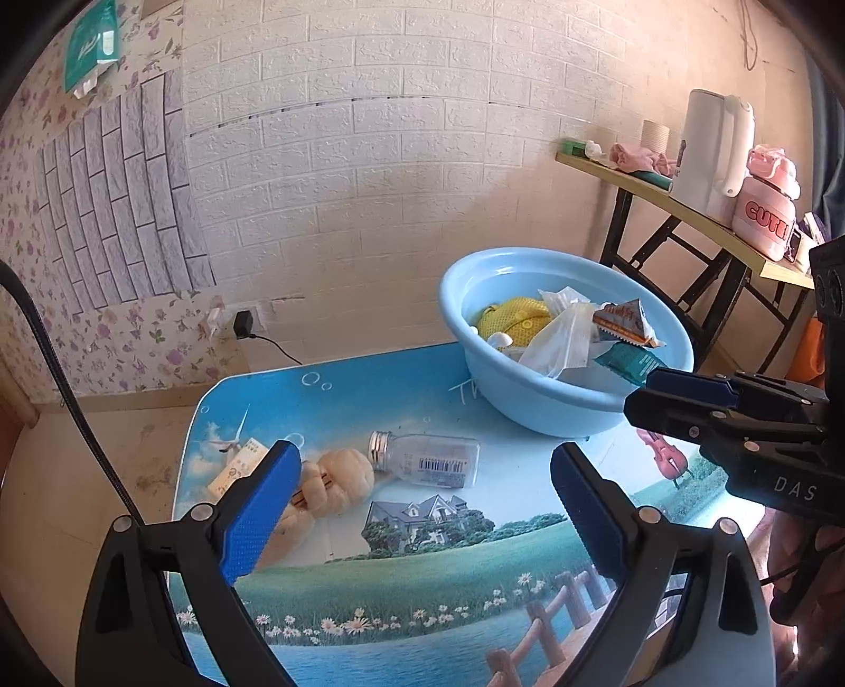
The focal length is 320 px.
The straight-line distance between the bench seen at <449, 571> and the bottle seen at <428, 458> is 0.085 metres.
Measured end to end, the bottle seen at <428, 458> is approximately 0.080 metres.
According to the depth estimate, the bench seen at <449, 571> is 0.185 metres from the camera.
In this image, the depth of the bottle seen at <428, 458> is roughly 0.225 metres.
